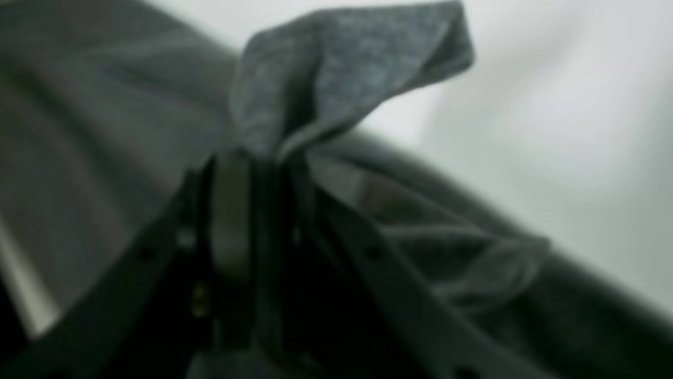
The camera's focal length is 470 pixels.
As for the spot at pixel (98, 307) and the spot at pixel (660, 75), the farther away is the spot at pixel (660, 75).
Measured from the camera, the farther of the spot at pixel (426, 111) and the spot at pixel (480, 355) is the spot at pixel (426, 111).
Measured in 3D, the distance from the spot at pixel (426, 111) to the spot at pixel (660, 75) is 92 mm.
